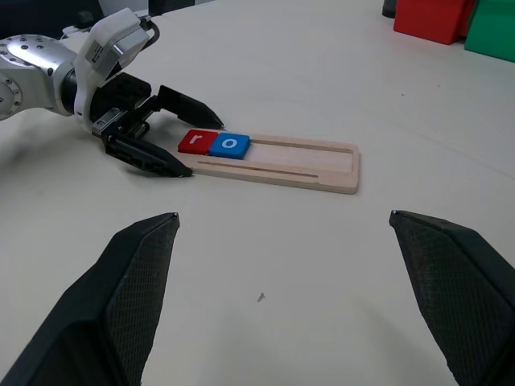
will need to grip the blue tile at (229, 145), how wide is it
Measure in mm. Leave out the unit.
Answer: 34
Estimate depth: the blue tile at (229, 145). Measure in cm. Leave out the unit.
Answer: 29.4
